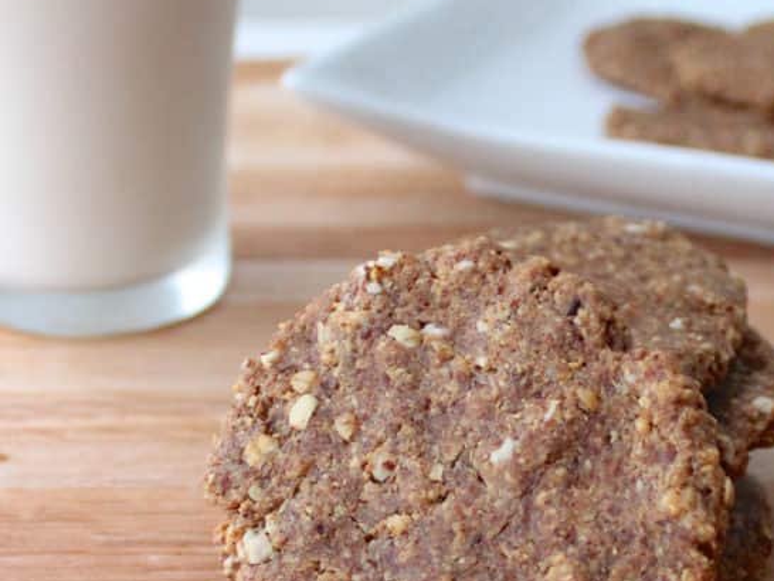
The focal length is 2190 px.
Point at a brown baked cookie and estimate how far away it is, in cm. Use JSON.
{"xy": [467, 489], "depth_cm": 31.1}
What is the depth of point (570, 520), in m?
0.31
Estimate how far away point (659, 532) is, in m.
0.30
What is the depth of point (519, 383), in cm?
31.7
